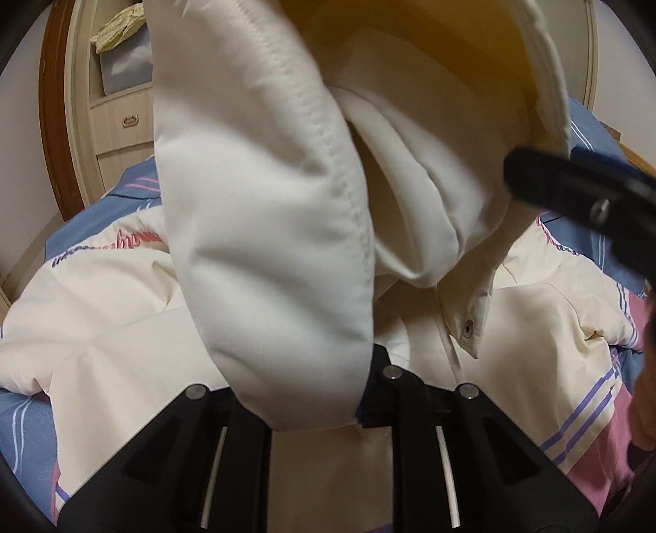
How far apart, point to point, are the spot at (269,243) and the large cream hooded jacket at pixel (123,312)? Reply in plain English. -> Straight-line distance, the spot at (269,243) to the large cream hooded jacket at pixel (123,312): 12.5cm.
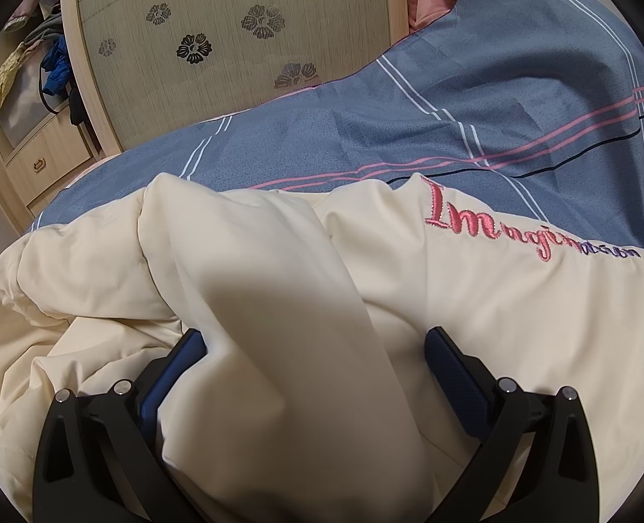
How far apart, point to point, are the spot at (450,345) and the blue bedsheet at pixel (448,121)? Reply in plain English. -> Straight-line distance, the spot at (450,345) to the blue bedsheet at pixel (448,121): 28.5cm.
